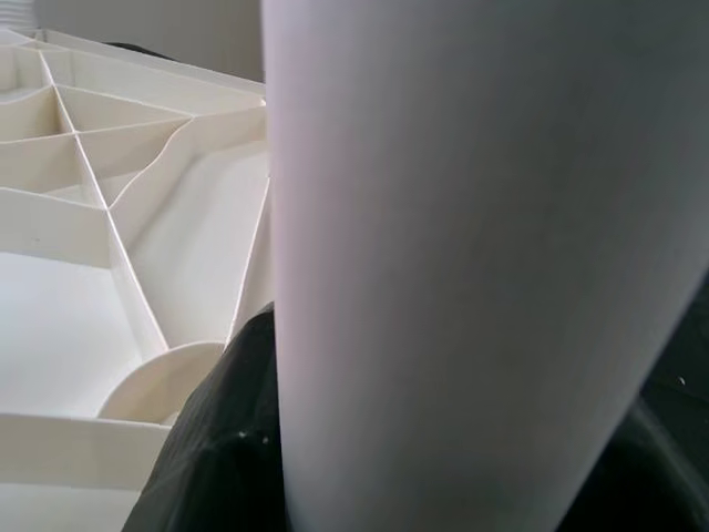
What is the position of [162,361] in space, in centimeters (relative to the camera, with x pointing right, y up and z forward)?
(-6.5, -3.4, 14.9)

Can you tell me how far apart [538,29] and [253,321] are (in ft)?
0.20

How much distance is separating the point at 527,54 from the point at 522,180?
0.43 inches

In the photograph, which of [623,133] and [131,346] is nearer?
[623,133]

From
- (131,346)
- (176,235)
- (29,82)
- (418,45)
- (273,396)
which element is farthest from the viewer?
(29,82)

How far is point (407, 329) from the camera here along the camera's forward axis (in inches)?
2.00

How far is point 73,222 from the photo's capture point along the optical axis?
22.0cm

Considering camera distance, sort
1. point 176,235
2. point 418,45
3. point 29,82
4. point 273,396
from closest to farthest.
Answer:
point 418,45, point 273,396, point 176,235, point 29,82

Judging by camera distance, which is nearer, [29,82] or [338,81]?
[338,81]

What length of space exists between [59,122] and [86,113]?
21 millimetres

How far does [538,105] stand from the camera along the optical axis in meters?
0.04

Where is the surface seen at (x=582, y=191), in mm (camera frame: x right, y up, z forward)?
(22, 7, 42)

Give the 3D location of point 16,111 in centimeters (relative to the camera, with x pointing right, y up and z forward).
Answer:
(-22.7, 10.1, 29.3)

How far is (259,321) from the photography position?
0.251ft

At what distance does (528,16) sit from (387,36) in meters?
0.01

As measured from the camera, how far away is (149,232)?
27.0cm

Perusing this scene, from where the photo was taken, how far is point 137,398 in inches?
5.60

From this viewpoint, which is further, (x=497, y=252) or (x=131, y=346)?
(x=131, y=346)

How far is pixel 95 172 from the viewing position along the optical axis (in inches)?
11.38

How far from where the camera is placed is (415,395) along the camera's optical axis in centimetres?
5.4

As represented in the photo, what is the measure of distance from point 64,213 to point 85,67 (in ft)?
0.93

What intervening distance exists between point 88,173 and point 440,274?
271 mm

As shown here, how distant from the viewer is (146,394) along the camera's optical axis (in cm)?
14.6
